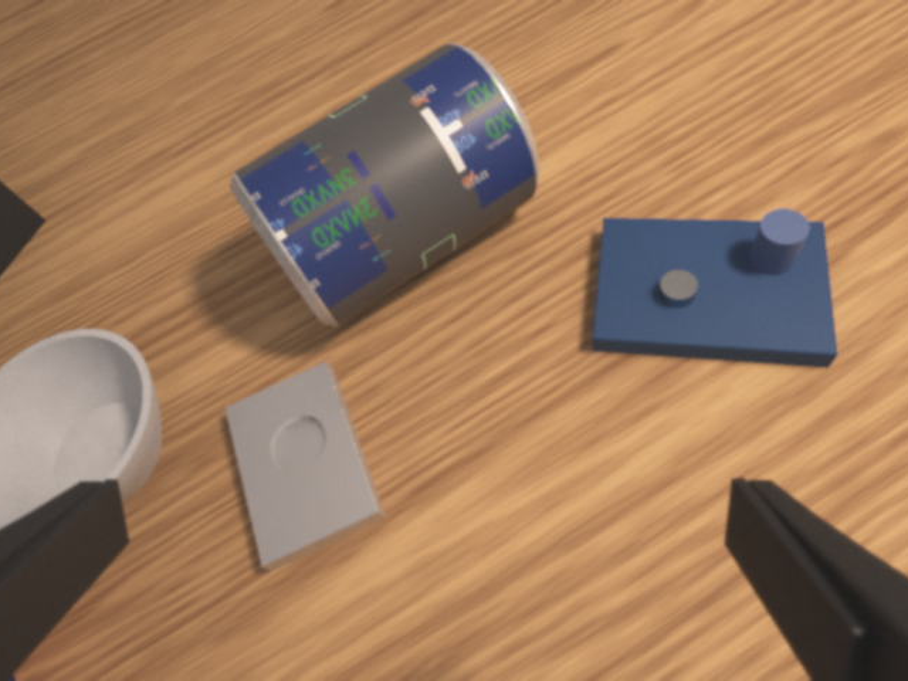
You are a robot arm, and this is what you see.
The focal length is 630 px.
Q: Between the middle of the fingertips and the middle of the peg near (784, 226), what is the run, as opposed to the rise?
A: 16.4 centimeters
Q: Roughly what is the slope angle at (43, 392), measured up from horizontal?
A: 63 degrees
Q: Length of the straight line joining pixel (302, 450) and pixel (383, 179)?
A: 11.1 centimeters
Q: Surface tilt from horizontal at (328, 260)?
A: 60 degrees
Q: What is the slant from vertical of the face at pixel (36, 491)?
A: 29 degrees
